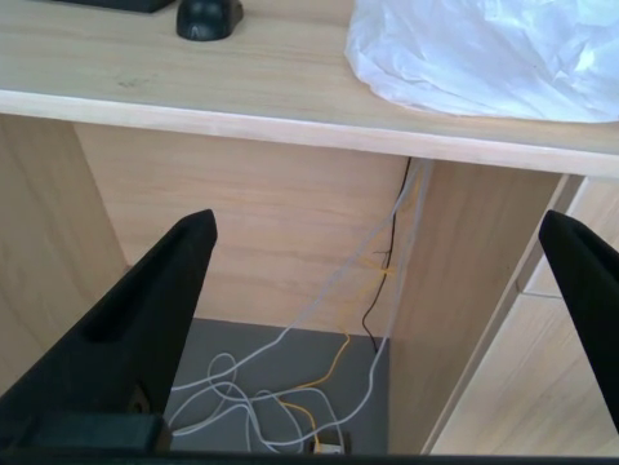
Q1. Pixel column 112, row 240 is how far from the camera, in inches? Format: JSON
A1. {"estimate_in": 43.3}

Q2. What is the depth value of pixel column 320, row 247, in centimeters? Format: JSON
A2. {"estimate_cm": 104.4}

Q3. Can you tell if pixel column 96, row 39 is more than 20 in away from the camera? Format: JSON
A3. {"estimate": false}

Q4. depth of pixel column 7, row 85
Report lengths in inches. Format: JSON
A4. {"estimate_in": 12.1}

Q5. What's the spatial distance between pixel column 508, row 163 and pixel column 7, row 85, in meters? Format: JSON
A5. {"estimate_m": 0.341}

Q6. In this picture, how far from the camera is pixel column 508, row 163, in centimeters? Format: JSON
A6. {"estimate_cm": 26.9}

